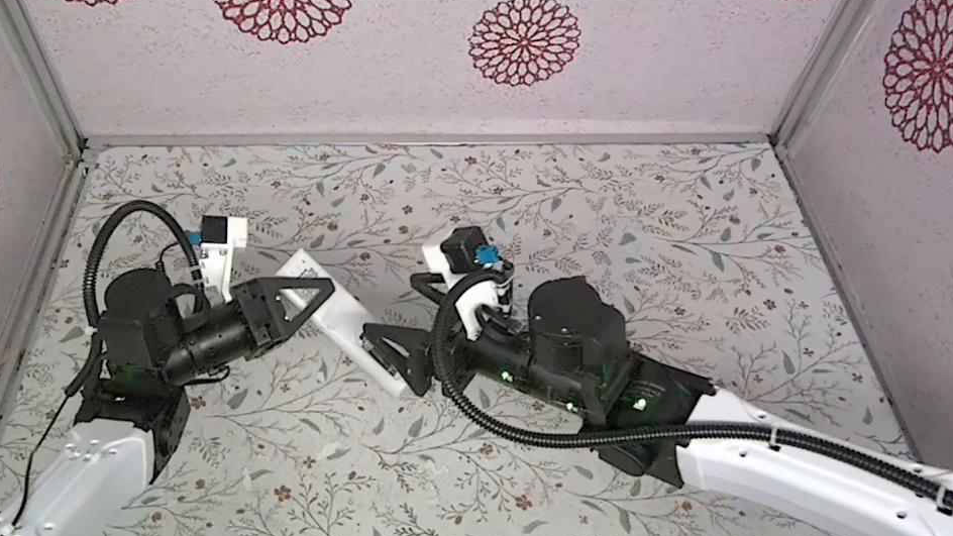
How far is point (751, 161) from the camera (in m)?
1.21
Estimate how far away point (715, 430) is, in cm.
53.0
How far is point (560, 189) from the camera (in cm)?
117.5
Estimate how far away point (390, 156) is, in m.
1.22
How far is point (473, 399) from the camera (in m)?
0.95
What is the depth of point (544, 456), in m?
0.90
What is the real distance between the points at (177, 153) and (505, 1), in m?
0.57
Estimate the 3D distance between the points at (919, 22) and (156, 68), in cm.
107.0
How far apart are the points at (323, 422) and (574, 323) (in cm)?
47.5
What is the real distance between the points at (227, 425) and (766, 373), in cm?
69.0
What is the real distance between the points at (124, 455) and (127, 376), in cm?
9.4
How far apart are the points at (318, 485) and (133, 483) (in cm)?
32.6
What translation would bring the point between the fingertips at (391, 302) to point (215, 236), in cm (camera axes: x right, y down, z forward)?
-17.5, -6.2, 3.0
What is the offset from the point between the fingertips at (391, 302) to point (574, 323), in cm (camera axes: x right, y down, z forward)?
13.6, -0.5, -16.9
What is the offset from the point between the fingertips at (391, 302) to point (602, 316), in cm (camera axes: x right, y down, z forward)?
15.6, -1.0, -16.8
